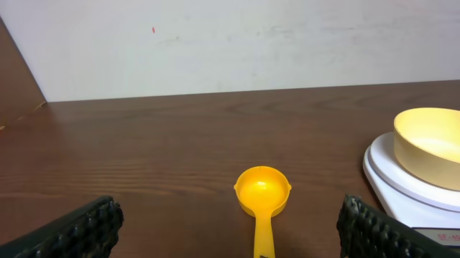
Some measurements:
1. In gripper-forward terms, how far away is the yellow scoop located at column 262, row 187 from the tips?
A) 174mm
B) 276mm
A
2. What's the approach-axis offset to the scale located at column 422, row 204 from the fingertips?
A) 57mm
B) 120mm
B
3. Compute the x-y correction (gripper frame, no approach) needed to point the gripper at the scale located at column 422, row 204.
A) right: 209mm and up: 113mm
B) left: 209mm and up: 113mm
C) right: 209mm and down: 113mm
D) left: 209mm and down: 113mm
C
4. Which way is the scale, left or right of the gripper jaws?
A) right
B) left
A
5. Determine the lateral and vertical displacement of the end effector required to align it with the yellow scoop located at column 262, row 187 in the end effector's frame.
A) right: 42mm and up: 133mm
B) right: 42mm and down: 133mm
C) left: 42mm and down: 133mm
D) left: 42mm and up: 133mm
B
